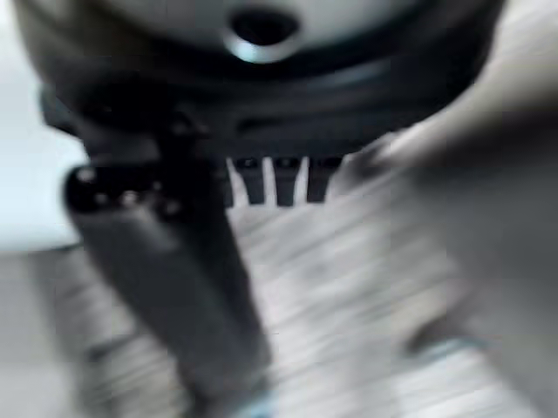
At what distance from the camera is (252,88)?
0.04 meters

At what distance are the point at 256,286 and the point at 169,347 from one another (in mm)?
574

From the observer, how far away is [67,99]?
0.142 feet

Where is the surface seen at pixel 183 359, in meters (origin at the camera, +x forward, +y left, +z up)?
(0.084, 0.030, -0.045)

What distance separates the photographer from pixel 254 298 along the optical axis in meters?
0.08

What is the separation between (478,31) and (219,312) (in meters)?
0.07

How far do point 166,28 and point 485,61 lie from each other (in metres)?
0.05

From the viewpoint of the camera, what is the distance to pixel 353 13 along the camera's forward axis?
0.138 feet

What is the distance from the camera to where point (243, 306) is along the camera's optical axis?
74 mm

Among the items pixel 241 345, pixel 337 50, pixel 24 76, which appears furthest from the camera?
pixel 24 76

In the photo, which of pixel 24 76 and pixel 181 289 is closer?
pixel 181 289

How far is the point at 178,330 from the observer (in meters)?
0.07

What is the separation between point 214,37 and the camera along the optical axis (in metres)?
0.04

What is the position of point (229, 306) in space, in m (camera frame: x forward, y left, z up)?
(0.069, 0.013, -0.023)

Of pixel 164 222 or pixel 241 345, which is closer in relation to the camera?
pixel 164 222

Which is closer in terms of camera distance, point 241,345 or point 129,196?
point 129,196

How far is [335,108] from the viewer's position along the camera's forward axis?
0.05m

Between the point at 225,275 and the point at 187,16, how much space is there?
0.05m

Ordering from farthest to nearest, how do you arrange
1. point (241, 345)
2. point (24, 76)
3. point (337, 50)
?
point (24, 76), point (241, 345), point (337, 50)

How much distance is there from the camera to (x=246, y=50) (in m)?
0.04

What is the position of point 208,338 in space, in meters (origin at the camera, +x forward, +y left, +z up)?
(0.077, 0.020, -0.035)

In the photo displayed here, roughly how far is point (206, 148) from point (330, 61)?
0.03 meters

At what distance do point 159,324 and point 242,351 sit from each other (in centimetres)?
3.1
